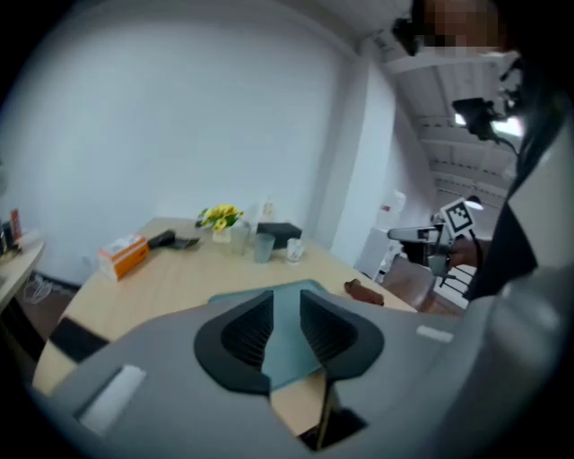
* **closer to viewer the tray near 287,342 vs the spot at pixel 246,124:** the tray near 287,342
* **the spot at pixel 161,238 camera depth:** 43 centimetres
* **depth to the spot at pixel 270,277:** 44 centimetres
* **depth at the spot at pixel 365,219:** 128 centimetres
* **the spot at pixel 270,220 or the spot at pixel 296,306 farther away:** the spot at pixel 270,220
